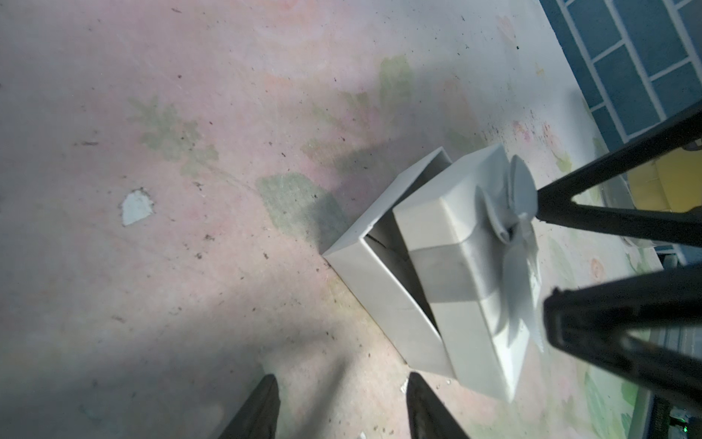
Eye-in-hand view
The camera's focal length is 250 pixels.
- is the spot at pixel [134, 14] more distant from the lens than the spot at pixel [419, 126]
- No
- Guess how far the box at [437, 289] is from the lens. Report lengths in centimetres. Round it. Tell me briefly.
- Depth: 9 cm.
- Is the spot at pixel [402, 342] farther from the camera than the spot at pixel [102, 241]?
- Yes
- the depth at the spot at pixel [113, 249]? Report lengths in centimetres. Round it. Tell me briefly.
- 8 cm, roughly.
